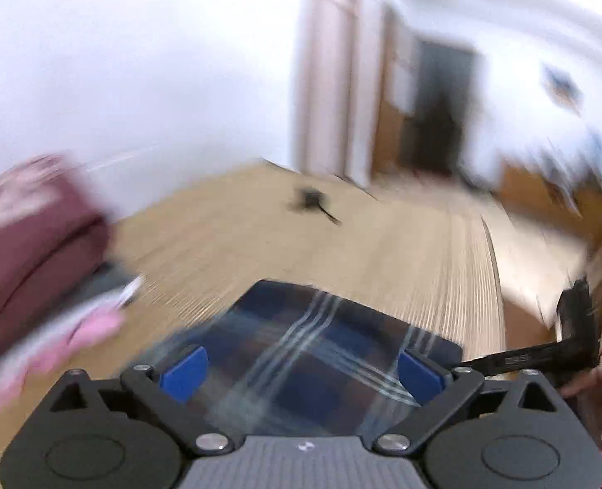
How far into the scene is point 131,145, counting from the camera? 65 cm
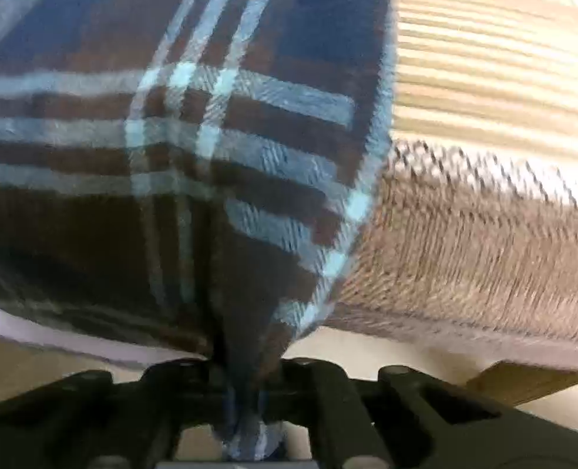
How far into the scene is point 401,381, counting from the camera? 9 cm
